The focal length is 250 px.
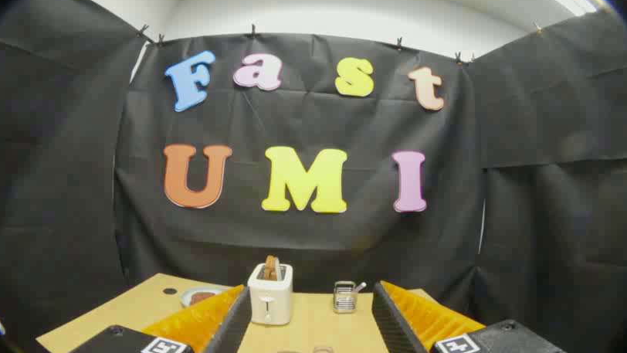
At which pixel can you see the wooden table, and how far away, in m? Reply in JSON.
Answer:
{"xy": [348, 334], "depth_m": 0.560}

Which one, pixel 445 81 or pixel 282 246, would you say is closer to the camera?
pixel 282 246

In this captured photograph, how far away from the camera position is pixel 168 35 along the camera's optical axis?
113.4 centimetres

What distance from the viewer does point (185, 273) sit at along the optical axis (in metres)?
0.899

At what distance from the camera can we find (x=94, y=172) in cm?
79.5

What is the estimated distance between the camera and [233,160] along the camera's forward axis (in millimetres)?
1001

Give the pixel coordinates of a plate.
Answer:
(200,296)

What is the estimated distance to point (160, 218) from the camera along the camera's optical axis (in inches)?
36.51

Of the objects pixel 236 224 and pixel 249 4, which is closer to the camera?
pixel 236 224

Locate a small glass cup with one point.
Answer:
(345, 296)

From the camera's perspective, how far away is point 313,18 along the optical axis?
3.901ft

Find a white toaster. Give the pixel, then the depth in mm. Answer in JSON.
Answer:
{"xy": [270, 294], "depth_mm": 596}

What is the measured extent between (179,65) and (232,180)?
0.789 meters

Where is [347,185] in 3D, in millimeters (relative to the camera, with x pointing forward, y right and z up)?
(1005, 134, -42)

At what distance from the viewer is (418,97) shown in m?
1.109

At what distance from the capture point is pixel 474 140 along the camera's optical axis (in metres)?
1.067

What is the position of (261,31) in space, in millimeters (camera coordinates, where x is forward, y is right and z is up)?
(1153, -279, 920)

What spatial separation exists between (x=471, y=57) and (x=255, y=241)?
1.696 metres

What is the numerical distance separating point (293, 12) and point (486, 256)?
182.2cm

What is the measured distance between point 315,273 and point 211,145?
2.445 feet
